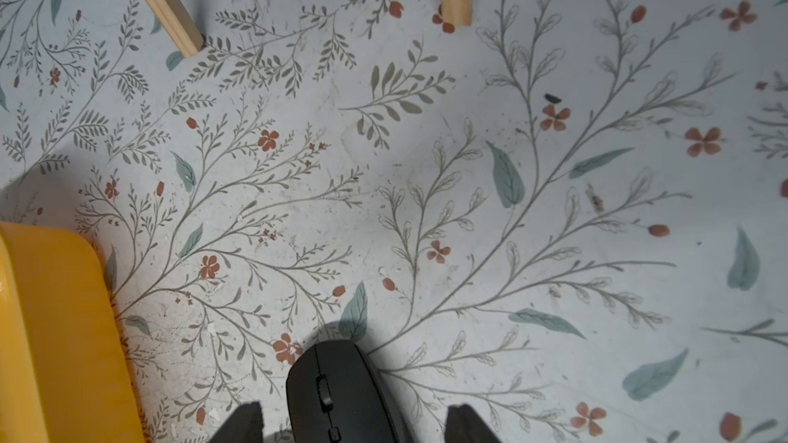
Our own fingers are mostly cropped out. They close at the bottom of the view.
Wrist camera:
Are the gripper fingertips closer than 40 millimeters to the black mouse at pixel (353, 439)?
No.
